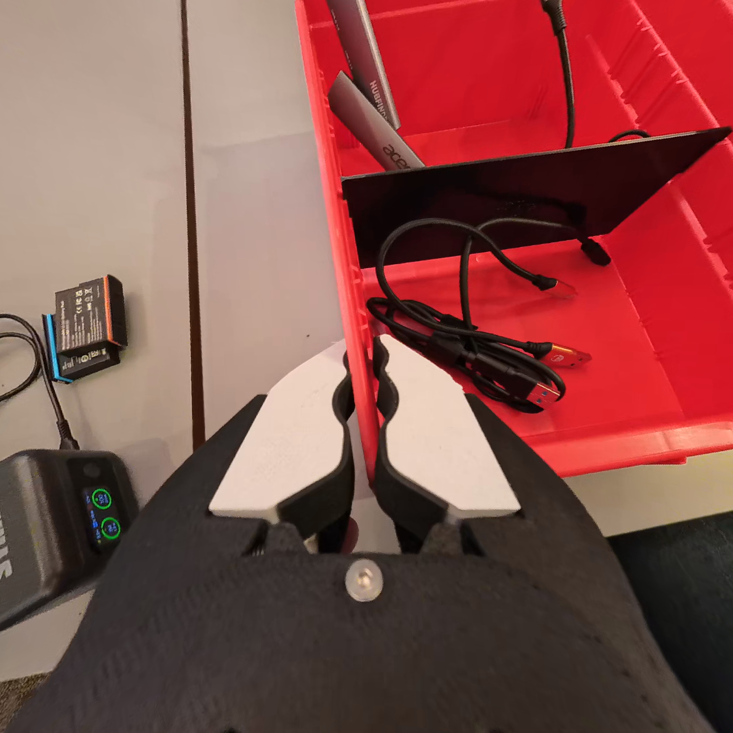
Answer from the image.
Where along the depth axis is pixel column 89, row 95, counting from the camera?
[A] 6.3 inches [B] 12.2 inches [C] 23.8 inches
[B]
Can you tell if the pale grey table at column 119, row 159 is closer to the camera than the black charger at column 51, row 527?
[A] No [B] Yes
[A]
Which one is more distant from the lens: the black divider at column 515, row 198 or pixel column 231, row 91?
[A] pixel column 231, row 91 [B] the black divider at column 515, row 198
[A]
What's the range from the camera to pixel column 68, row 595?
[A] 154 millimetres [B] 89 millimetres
[A]
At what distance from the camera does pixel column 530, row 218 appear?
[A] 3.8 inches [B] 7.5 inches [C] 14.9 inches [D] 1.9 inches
[B]
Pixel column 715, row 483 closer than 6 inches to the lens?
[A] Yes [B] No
[B]
